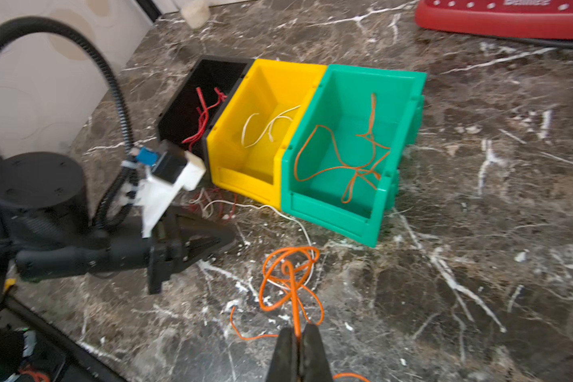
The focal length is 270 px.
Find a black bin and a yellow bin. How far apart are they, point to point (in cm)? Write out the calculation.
Black bin: pixel (221, 72), depth ≈ 45.9 cm
Yellow bin: pixel (266, 107), depth ≈ 43.8 cm
Offset across the image ≈ 10.0 cm
Depth offset = 45.9 - 43.8 = 2.1 cm
Straight-line distance = sqrt(offset across the image^2 + depth offset^2) = sqrt(10.0^2 + 2.1^2) = 10.2 cm
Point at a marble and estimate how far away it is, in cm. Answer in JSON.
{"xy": [507, 313], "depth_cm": 24.8}
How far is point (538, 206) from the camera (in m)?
0.276
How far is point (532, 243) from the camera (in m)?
0.264
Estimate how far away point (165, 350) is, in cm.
33.9
